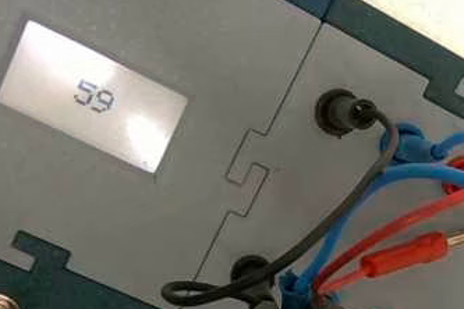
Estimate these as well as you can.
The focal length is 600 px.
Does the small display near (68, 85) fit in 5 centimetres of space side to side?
Yes
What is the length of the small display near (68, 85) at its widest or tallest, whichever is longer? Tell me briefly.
It's 5.0 centimetres long.
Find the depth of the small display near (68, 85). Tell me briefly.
17.1 centimetres from the camera.
